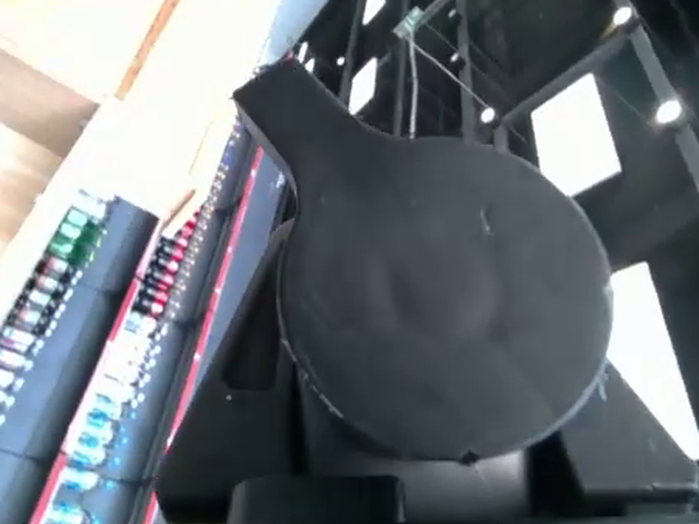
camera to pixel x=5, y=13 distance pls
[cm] That's 64.8 centimeters.
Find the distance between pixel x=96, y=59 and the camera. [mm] 697 millimeters or so.
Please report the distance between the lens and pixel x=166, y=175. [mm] About 888 millimeters from the camera.
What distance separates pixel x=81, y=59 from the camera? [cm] It's 69.8 centimeters away.
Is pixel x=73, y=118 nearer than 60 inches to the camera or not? Yes
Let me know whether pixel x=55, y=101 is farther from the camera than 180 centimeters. No
